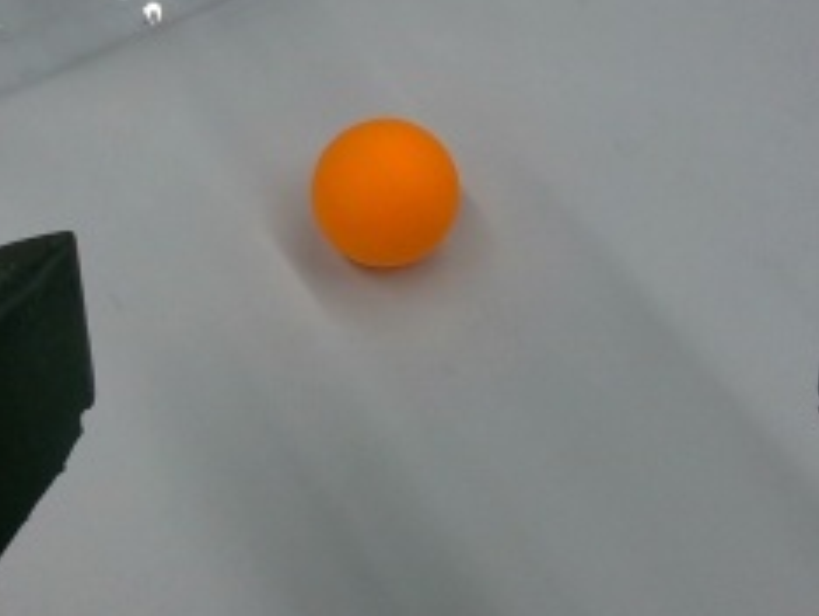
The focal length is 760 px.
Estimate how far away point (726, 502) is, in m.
0.195
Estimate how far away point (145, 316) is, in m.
0.201
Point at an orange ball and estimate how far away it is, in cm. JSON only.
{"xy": [383, 190], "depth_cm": 19.0}
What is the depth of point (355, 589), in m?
0.176
